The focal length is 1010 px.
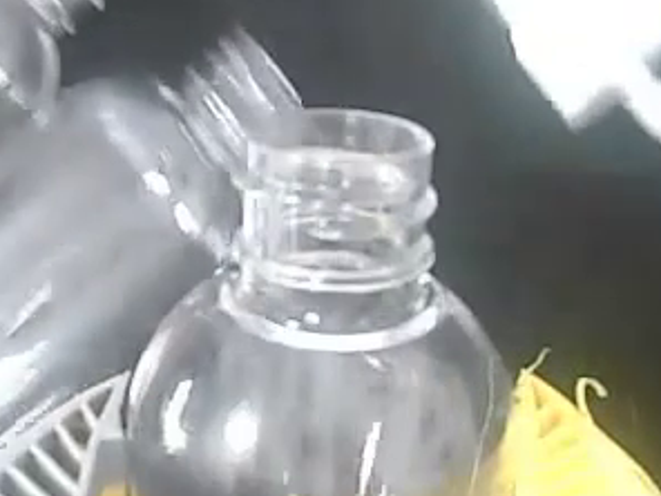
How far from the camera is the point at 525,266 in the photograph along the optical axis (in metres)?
0.19

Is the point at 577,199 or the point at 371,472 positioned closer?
the point at 371,472

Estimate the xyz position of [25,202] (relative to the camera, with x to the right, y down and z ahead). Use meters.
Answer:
(-0.055, -0.008, 0.181)

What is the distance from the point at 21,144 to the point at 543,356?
0.10 meters

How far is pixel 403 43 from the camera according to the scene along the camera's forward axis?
19.8cm

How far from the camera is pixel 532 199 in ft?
0.62

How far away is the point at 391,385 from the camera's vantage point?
10.6 cm

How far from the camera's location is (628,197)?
0.19 meters

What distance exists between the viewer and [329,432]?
10.3 centimetres

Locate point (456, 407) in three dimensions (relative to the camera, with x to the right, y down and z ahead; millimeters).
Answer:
(13, 17, 109)

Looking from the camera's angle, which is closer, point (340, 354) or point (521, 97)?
point (340, 354)

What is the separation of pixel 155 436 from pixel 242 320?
16 millimetres

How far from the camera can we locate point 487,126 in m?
0.19

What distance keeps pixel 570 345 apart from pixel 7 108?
11.0 centimetres

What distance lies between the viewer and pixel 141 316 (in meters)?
0.18

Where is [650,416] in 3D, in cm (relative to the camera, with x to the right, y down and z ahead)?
(5.6, 2.9, 18.1)

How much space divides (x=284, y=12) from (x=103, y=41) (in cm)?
3.8

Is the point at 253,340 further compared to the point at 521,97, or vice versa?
the point at 521,97

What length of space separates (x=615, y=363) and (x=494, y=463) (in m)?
0.08

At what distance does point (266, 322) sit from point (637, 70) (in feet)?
0.36

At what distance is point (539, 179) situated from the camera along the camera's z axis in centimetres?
19.0
